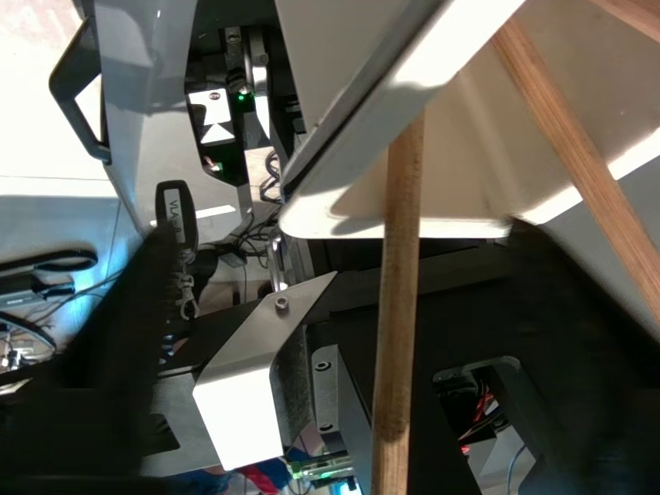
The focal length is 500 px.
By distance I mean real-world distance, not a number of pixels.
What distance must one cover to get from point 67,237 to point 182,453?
97.0 centimetres

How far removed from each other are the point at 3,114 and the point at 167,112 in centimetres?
45.3

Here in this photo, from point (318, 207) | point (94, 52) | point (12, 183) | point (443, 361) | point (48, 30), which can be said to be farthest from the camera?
point (12, 183)

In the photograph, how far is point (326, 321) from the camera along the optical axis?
0.34m

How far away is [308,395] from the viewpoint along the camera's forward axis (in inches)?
15.11

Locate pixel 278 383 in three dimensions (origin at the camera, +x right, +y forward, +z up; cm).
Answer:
(-3.7, 34.6, -9.5)

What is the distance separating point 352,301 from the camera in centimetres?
35.5

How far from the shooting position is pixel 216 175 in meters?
0.68

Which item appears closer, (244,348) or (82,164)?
(244,348)

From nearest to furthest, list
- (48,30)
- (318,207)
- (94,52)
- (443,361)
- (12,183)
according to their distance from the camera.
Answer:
(318,207) < (443,361) < (94,52) < (48,30) < (12,183)

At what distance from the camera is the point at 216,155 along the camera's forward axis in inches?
26.16

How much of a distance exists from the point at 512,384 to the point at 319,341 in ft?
0.43

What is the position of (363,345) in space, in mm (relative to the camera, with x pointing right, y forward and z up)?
(21, 335, -65)

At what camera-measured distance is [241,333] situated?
341mm

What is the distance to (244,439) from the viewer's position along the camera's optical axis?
37.8 centimetres

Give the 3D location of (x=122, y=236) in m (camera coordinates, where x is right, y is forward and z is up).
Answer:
(-0.523, 1.227, 0.028)

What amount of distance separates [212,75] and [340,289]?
0.32 m

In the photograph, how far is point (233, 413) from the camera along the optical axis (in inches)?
13.79

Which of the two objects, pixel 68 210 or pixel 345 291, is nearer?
pixel 345 291

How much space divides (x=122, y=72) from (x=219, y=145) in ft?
0.63

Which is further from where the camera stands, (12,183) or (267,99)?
(12,183)

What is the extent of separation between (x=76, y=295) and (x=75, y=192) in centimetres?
52.0

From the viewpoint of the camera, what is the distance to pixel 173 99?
20.28 inches
